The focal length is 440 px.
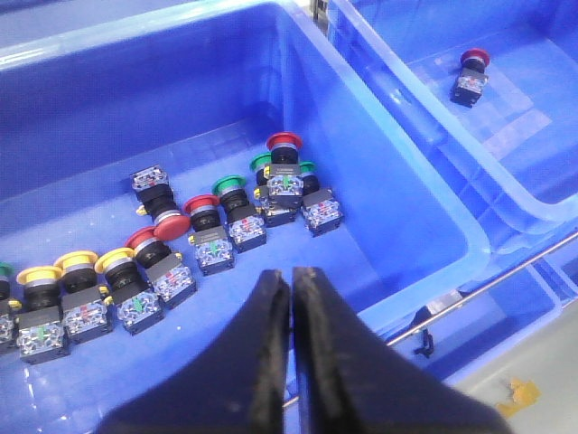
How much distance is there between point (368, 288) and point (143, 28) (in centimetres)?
32.5

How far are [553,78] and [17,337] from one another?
0.735 metres

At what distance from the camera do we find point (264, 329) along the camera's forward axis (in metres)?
0.091

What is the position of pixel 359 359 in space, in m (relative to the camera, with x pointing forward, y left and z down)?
(0.076, -0.012, 0.028)

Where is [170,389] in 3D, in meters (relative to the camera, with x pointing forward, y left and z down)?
(0.066, 0.018, 0.029)

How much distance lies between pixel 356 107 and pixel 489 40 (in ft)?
1.388

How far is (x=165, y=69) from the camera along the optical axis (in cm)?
43.3

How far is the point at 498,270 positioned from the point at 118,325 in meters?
0.394

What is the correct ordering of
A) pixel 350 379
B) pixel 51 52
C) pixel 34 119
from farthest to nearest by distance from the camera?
pixel 34 119
pixel 51 52
pixel 350 379

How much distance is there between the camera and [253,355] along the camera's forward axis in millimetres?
79

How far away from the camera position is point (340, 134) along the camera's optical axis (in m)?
0.421

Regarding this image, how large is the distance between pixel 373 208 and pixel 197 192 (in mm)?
201

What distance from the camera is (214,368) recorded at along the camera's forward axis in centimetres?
7.4

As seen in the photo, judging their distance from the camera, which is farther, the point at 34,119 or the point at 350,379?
the point at 34,119

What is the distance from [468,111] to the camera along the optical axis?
1.989ft

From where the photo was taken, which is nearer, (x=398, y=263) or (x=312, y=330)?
(x=312, y=330)

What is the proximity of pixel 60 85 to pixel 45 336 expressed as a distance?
0.216m

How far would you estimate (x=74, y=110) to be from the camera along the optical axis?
0.420 meters

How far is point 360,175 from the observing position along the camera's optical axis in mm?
415

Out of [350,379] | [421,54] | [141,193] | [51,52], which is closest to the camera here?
[350,379]

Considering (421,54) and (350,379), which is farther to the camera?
(421,54)

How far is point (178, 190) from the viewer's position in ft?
1.632

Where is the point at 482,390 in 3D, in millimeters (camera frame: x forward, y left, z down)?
(1156, -499, 499)
